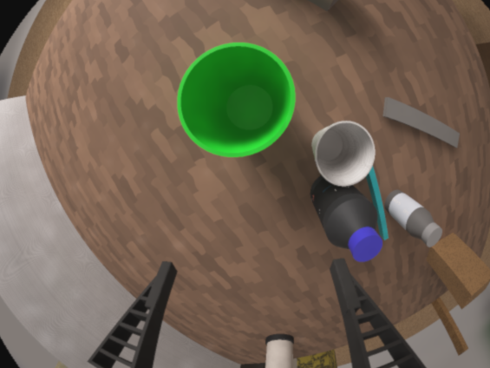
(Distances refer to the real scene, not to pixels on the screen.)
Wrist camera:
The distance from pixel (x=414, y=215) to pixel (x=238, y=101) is 0.279 meters.
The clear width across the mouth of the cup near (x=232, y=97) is 0.087 meters.
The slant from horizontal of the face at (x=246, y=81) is 72°.
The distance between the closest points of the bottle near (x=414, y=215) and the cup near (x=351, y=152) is 0.106 meters.
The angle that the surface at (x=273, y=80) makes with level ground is 82°.
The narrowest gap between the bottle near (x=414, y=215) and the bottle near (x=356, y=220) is 0.075 meters.
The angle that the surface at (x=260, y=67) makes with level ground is 85°.
